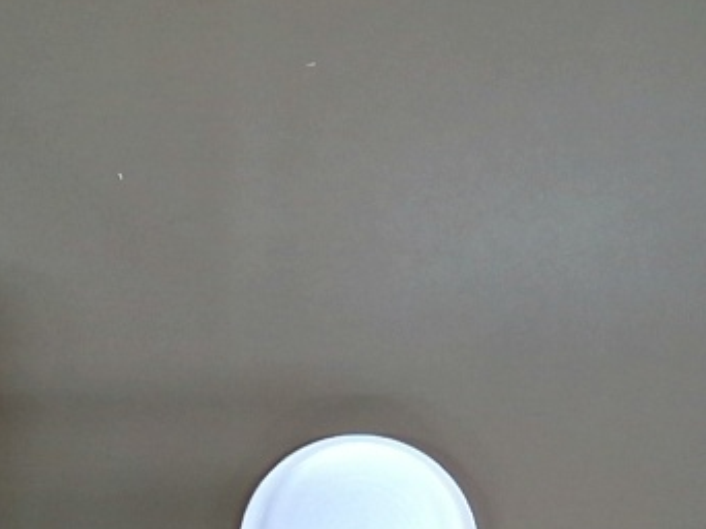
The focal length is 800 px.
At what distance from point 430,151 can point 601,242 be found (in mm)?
148

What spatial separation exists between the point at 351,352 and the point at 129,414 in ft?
0.59

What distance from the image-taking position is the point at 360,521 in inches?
23.85

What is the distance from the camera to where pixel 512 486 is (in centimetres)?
60.4

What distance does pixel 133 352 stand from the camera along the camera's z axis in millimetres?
623

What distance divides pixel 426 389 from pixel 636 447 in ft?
0.56

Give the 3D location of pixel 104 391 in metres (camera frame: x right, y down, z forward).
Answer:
(-0.192, 0.099, 0.623)

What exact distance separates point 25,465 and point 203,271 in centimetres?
20.7

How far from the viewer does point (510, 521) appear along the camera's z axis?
60.3cm

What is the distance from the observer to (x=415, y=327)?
61.3 centimetres

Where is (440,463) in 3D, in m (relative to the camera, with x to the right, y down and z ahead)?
(0.068, 0.155, 0.608)

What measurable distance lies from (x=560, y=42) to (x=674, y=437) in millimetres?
315

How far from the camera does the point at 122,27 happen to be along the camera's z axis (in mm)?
634

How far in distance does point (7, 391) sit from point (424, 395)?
1.063ft

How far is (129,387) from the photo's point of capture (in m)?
0.62

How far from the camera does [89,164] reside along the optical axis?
631mm

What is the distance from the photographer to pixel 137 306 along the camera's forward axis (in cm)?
62.4

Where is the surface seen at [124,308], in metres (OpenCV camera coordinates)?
(-0.175, 0.035, 0.625)
